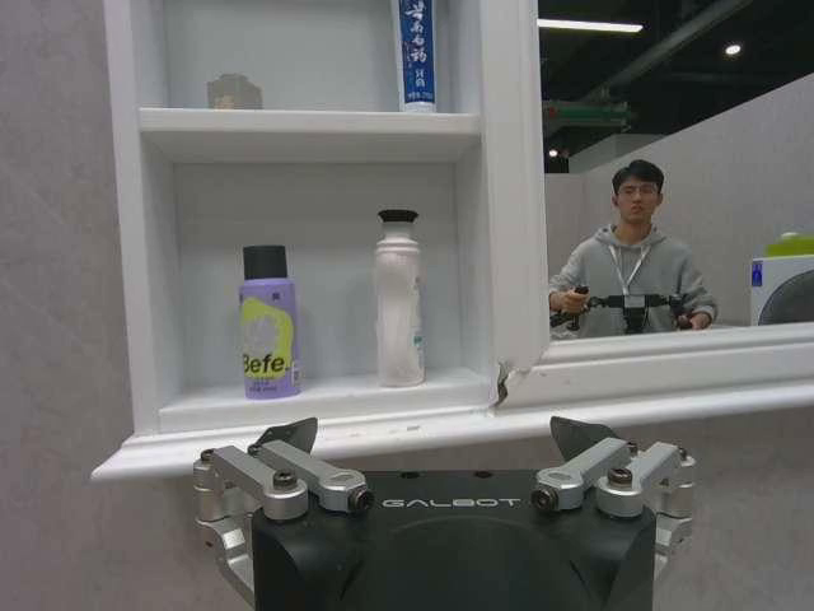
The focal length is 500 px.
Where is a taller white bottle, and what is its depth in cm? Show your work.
Location: (401, 302)
Endpoints: (395, 209), (401, 385)
Span in the image = √((401 − 395)² + (385 − 209)²) = 176 px
Actual span ≈ 14.1 cm
Distance from the camera = focal length × actual span / span in the image = 500 × 14.1 / 176 = 40.1 cm
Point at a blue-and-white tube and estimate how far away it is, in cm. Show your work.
Location: (416, 52)
Endpoints: (395, 56), (433, 55)
Span in the image = √((433 − 395)² + (56 − 55)²) = 38 px
Actual span ≈ 3.2 cm
Distance from the camera = focal length × actual span / span in the image = 500 × 3.2 / 38 = 42.1 cm
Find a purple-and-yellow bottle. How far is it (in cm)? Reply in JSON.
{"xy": [269, 325], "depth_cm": 37.8}
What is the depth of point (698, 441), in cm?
53.6
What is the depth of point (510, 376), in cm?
38.8
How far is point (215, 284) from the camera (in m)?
0.44
